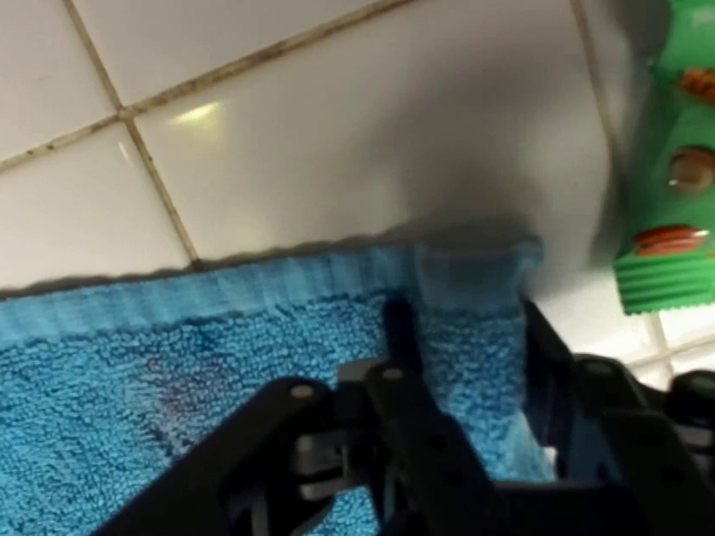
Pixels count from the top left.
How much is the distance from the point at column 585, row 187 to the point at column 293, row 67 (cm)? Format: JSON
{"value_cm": 7.9}
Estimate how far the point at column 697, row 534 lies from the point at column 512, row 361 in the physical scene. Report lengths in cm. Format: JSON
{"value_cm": 7.9}
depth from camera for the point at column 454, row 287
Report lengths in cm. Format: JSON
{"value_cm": 15.8}
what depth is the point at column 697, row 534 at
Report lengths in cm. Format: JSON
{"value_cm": 7.6}
